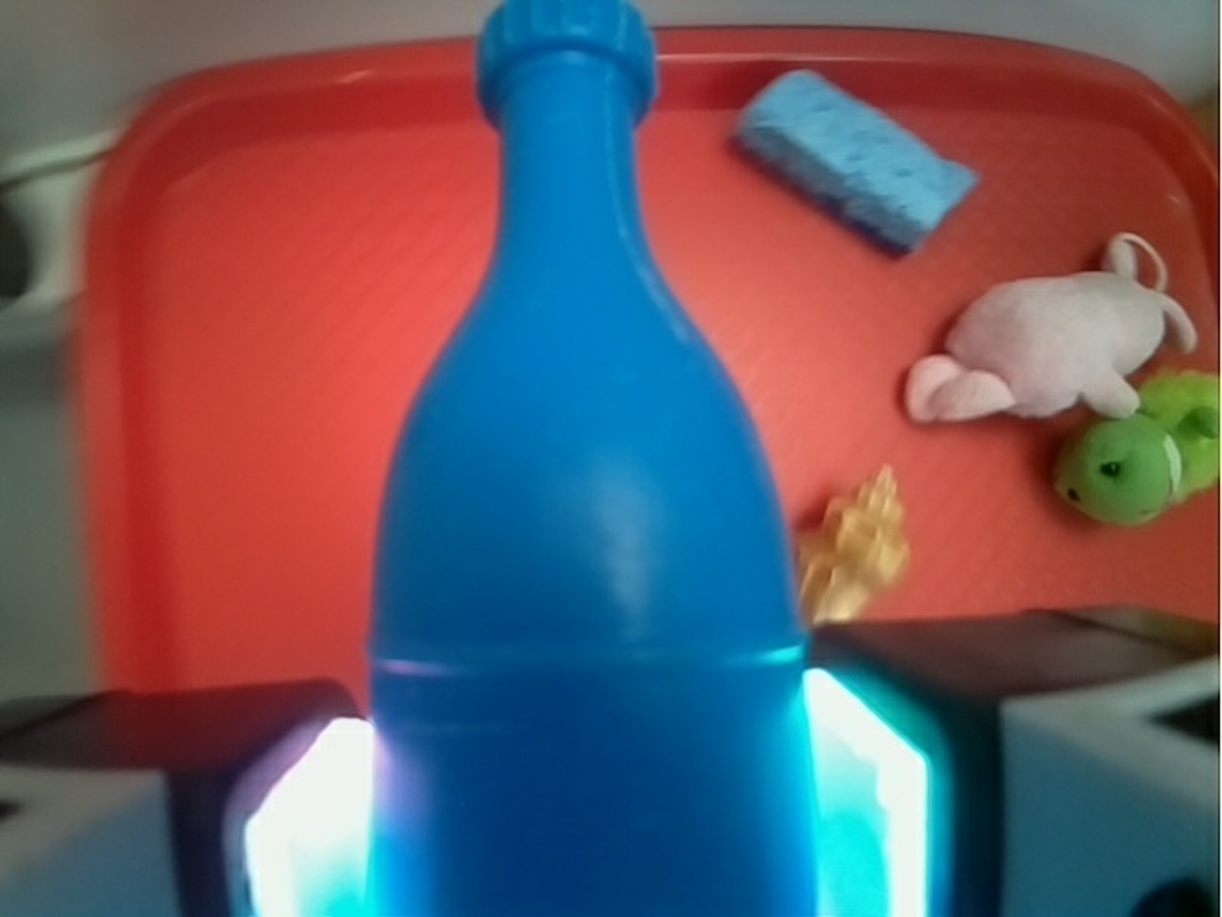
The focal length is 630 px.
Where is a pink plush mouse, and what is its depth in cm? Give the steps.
Pixel: (1051, 342)
Edges: (1014, 283), (1067, 407)
Size in pixels = sqrt((1067 - 1014)^2 + (407 - 283)^2) = 135 px
Actual size: about 3.7 cm
Distance from the camera = focal length * actual size / size in pixels = 630 * 3.7 / 135 = 17.3 cm
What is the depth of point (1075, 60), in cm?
18.1
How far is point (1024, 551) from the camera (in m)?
0.191
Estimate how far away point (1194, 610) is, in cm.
19.6
